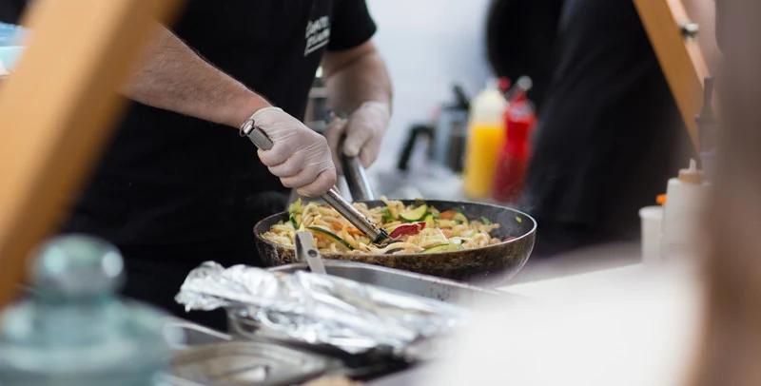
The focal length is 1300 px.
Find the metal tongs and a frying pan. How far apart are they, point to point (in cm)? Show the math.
Metal tongs: pixel (330, 194), depth ≈ 186.7 cm
Frying pan: pixel (429, 263), depth ≈ 163.3 cm
Offset in the image plane ≈ 15.9 cm
Depth offset = 186.7 - 163.3 = 23.4 cm
Total distance = √(offset in the image plane² + depth offset²) = √(15.9² + 23.4²) = 28.3 cm
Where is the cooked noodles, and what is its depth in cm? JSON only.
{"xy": [395, 221], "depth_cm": 196.0}
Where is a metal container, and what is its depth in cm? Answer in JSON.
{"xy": [387, 282], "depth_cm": 151.4}
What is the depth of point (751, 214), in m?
0.926
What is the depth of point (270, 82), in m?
2.196
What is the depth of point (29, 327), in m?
1.087
